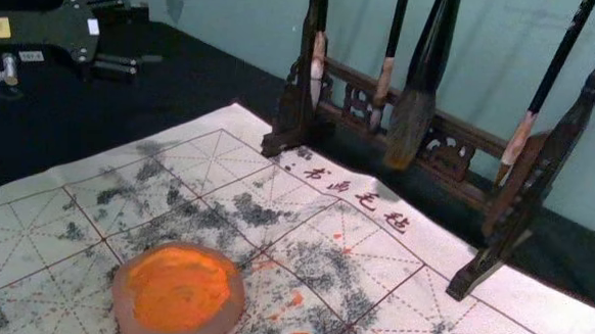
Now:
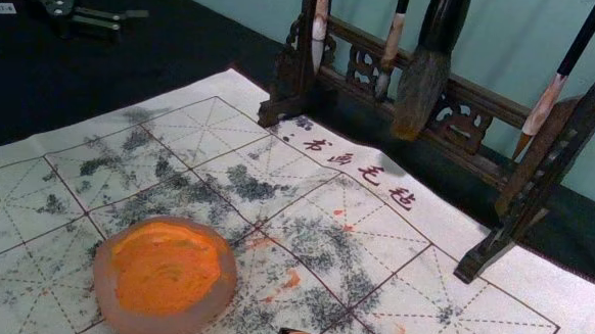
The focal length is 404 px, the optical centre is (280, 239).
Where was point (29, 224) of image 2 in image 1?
[51, 250]
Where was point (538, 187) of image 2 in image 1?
[517, 211]
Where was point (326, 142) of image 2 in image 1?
[325, 171]
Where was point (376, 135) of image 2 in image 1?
[371, 164]
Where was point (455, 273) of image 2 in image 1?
[447, 291]
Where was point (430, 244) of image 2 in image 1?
[424, 265]
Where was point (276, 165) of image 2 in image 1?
[279, 193]
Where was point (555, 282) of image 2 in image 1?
[540, 298]
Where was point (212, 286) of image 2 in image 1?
[222, 305]
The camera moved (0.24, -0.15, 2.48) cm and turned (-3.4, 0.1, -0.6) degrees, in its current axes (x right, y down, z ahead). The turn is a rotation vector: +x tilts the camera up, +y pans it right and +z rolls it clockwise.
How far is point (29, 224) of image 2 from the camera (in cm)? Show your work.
In image 1: (51, 250)
Lens distortion: small
With the camera's turn undone = (51, 250) rotated by (3.4, -0.1, 0.6) degrees = (50, 224)
Shift in x = 50 - 29 = 21 px
Pixels from centre = 50 - 280 = -230 px
Depth = (focal length * move right - pixels from centre * move ahead) / shift = (404 * 0.24 - (-230) * 2.48) / 21 = (96.96 - (-570.4)) / 21 = 667.36 / 21 = 31.8 cm
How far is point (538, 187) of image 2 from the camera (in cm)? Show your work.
In image 1: (517, 211)
Lens distortion: small
With the camera's turn undone = (517, 211) rotated by (3.4, -0.1, 0.6) degrees = (518, 189)
Shift in x = 518 - 538 = -20 px
Pixels from centre = 518 - 280 = 238 px
Depth = (focal length * move right - pixels from centre * move ahead) / shift = (404 * 0.24 - 238 * 2.48) / (-20) = (96.96 - 590.24) / (-20) = -493.28 / (-20) = 24.7 cm
